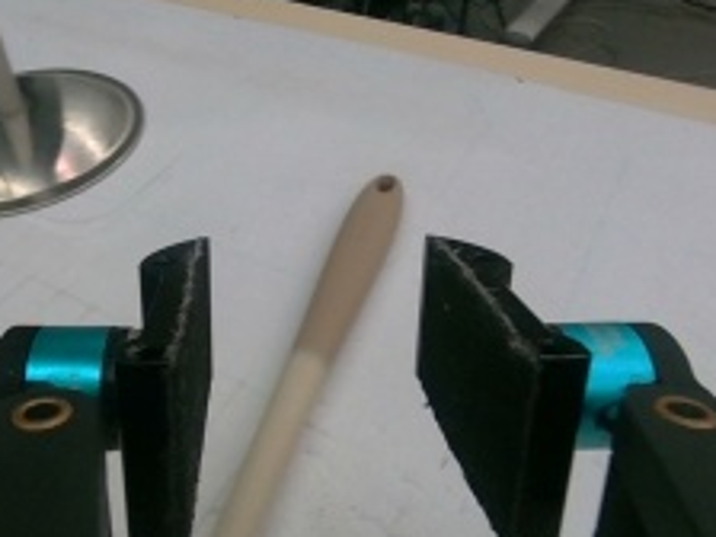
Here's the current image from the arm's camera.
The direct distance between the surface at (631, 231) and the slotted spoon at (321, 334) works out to 14.5cm.
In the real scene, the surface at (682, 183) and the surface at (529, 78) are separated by 11.0cm, point to point.
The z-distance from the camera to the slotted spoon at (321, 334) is 26.2cm.
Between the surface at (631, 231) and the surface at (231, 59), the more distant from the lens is the surface at (231, 59).
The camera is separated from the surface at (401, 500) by 22.4cm.
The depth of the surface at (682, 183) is 34.0cm.
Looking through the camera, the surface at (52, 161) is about 34.2cm away.
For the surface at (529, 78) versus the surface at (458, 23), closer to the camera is the surface at (529, 78).
